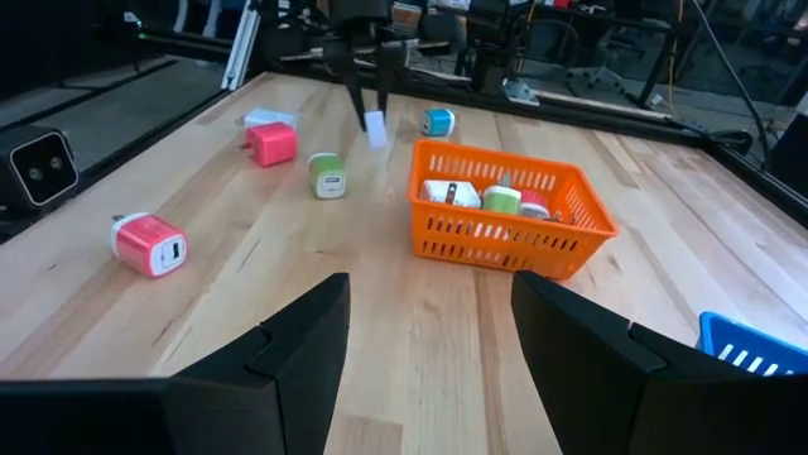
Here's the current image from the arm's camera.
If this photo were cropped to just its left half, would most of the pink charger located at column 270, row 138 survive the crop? Yes.
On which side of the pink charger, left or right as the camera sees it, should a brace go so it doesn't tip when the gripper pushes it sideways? Left.
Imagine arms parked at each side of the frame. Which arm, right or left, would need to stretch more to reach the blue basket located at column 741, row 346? Left.
